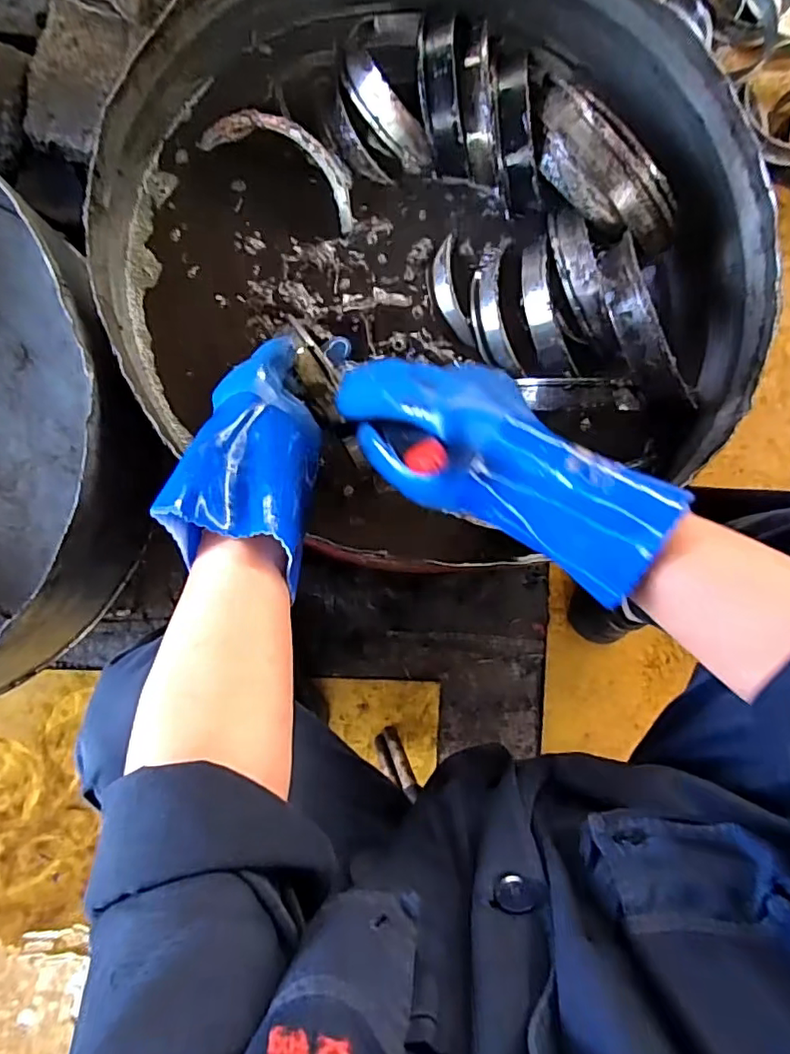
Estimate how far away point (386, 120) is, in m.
0.538
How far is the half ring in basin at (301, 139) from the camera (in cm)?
54.9
